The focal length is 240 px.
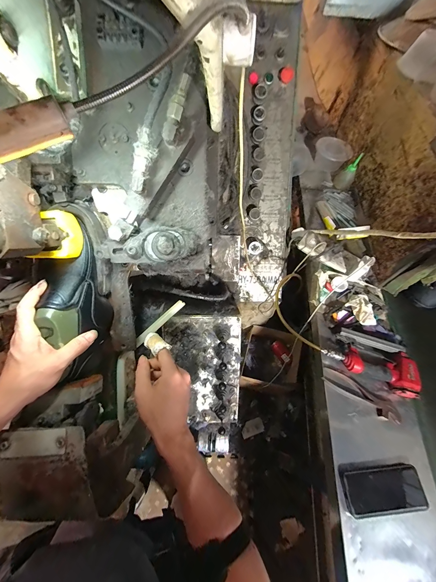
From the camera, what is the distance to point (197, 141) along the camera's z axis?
0.335 metres

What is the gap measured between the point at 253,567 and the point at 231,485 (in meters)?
0.937

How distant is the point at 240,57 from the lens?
0.233 metres

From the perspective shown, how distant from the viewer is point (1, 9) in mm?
218

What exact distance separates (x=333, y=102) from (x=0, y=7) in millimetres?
1348

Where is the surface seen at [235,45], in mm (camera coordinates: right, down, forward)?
(16, -231, 226)

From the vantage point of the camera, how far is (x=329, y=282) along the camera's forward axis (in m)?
0.734

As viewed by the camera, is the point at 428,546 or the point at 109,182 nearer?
the point at 109,182

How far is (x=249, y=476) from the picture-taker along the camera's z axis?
1108 millimetres

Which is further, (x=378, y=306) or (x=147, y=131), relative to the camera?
(x=378, y=306)

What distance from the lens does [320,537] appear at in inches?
34.58

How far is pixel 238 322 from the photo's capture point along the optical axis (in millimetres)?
682

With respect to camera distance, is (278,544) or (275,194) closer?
(275,194)

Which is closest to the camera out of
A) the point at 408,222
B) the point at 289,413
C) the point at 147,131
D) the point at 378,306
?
the point at 147,131

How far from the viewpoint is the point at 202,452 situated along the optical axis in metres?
1.133

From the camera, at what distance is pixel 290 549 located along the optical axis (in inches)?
36.60

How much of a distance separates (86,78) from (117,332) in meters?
0.387

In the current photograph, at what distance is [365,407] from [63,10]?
0.884 meters

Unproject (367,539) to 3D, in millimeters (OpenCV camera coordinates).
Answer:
(302, 503, 487)

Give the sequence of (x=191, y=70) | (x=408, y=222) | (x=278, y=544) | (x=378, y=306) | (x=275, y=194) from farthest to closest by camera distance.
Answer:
(x=278, y=544) → (x=275, y=194) → (x=378, y=306) → (x=408, y=222) → (x=191, y=70)

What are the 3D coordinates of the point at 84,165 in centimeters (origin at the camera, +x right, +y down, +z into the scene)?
(-18.8, -17.7, 34.0)

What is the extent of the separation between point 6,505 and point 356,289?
2.854ft

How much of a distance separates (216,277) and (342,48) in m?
1.207
